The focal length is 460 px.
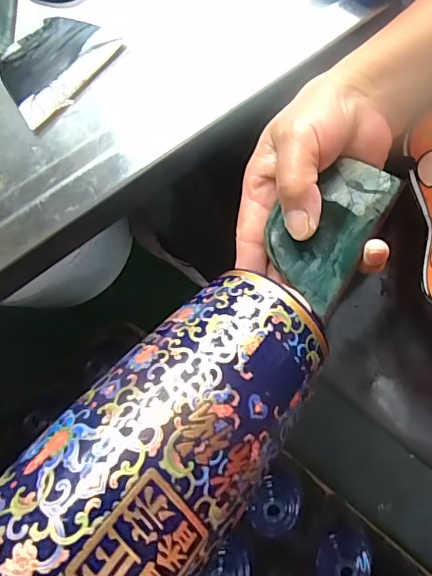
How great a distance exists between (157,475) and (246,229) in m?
0.127

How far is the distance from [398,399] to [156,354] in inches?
7.13

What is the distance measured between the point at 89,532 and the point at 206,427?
0.049 meters

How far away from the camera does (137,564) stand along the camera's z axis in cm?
18.3

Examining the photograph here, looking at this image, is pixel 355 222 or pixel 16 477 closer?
pixel 16 477

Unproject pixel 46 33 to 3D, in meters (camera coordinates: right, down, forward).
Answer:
(-0.118, -0.178, 0.306)

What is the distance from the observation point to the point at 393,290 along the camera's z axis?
1.092ft

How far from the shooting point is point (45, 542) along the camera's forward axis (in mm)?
179

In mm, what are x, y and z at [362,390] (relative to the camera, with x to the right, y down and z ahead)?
(104, 68, 330)

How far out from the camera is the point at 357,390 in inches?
13.06

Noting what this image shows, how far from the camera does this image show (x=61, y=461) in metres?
0.194

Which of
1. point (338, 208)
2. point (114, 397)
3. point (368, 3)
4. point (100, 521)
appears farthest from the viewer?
point (368, 3)

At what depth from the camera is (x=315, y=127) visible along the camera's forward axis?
9.02 inches

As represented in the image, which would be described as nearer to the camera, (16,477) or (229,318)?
(16,477)

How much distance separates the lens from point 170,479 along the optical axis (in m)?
0.190

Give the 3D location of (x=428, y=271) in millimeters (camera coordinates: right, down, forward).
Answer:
(139, -11, 287)

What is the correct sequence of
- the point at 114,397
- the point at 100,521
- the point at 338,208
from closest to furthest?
the point at 100,521
the point at 114,397
the point at 338,208

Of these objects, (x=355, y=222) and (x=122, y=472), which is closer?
(x=122, y=472)

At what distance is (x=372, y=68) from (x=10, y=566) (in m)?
0.272

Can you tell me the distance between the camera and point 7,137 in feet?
1.014

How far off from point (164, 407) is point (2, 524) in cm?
6.0

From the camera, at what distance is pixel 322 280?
0.250 metres

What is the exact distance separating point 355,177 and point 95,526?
0.200m
